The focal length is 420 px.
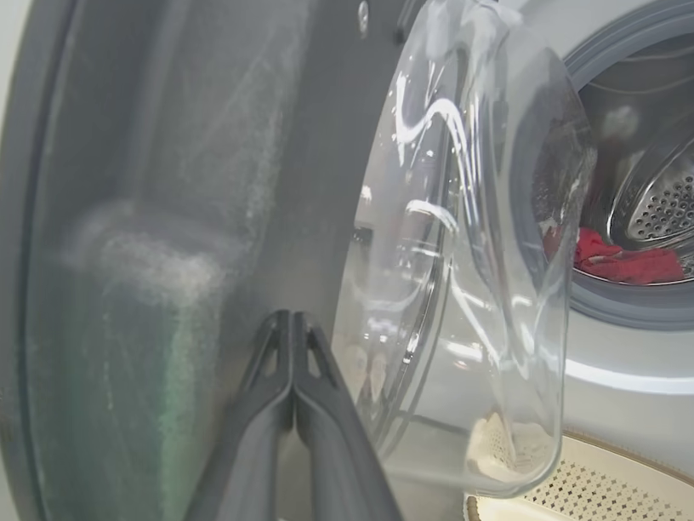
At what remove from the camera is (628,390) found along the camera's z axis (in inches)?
20.16

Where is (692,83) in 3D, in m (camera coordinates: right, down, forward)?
(0.470, -0.243, 0.614)

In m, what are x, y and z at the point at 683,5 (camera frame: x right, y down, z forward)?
(0.271, -0.206, 0.357)

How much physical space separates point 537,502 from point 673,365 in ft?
0.80

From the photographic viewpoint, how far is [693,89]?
24.38 inches

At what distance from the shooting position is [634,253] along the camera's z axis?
54.8 cm

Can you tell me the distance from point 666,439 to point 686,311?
0.17 meters

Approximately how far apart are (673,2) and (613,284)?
11.35 inches

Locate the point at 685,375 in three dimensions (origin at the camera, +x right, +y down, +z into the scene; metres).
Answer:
(0.366, 0.124, 0.500)

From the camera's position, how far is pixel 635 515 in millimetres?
544

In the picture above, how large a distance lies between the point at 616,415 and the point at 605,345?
0.09 metres

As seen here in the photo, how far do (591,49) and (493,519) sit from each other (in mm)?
555

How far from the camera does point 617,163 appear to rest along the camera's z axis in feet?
2.37

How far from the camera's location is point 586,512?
57.0cm

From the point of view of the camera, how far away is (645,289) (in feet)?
1.68

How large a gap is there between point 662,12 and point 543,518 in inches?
22.94

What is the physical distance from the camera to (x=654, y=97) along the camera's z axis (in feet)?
2.14

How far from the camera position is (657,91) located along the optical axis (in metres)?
0.65
